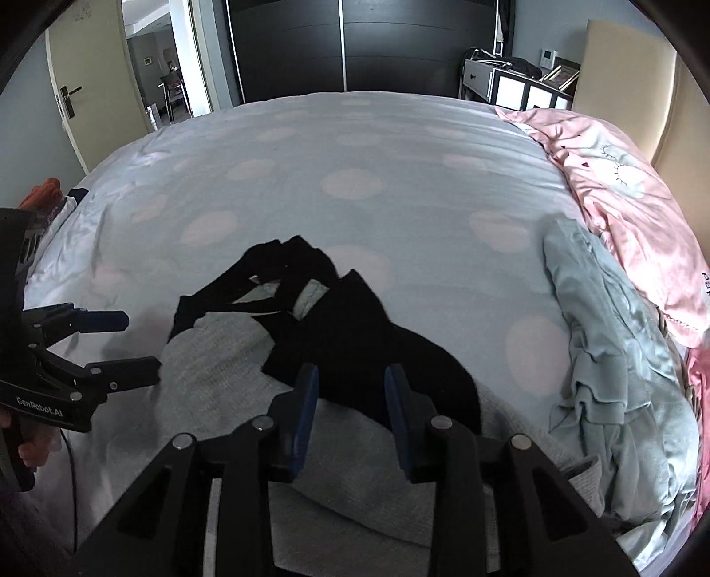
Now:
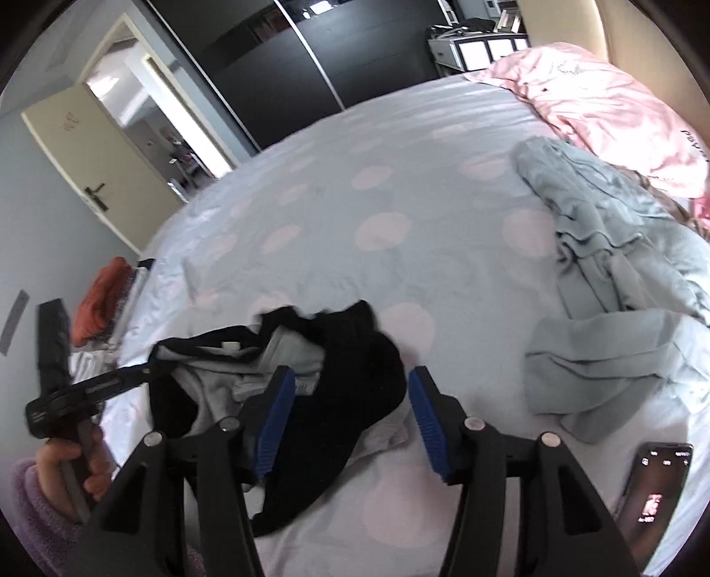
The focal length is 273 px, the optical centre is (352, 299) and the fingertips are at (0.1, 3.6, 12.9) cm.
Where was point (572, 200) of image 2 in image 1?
[606, 342]
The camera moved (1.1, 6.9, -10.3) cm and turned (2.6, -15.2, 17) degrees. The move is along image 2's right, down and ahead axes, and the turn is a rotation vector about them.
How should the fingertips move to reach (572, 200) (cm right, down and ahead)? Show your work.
Match in image 1: (606, 342)
Lens distortion: too large to triangulate
Depth ≈ 18.2 cm
Right of the camera ≈ 20.9 cm
Down from the camera ≈ -9.4 cm
From the fingertips = (right, down, depth) - fingertips = (20.9, -9.4, 18.2) - (0.1, 3.6, 12.9) = (20.8, -13.0, 5.3) cm
Between the fingers? no
